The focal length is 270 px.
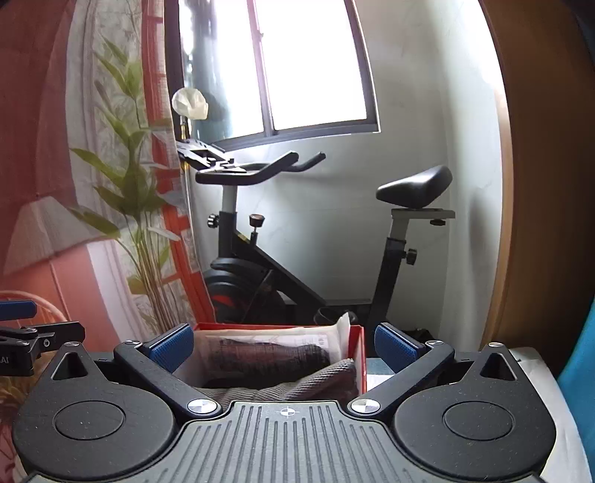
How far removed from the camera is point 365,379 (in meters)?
0.323

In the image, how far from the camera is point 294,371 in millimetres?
420

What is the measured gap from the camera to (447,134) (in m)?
0.827

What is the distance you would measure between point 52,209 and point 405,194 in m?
0.878

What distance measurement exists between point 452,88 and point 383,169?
1.409 ft

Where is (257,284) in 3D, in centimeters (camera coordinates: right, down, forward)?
(-9.8, 8.8, 99.3)

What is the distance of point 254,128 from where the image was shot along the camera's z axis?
1262mm

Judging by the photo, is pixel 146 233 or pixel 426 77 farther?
pixel 426 77

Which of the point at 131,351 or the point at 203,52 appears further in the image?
the point at 203,52

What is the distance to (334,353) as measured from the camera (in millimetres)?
406

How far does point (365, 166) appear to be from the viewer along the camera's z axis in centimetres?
101.7

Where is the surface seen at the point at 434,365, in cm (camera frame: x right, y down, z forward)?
(4.5, 3.2, 7.1)

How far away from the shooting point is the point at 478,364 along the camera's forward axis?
2.55 inches

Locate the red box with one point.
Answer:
[358,357]

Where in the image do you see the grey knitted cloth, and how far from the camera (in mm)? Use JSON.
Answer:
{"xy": [298, 386], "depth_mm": 345}

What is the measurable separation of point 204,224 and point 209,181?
603 millimetres

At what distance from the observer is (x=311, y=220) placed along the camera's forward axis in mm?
1168

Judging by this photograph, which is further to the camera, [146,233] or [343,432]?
[146,233]

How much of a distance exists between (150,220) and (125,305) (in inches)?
9.72
